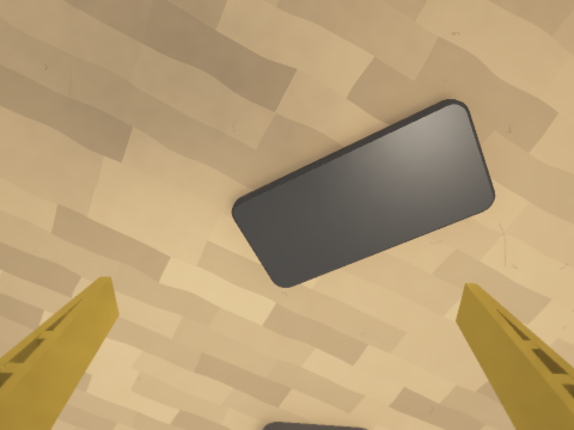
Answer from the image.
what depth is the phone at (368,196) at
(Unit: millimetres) ~209 millimetres
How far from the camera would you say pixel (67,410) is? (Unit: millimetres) ~314 millimetres
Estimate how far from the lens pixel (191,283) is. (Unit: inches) ~9.9 inches
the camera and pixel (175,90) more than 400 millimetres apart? Nope
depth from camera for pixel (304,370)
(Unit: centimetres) ~27.9 centimetres
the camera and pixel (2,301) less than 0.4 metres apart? Yep
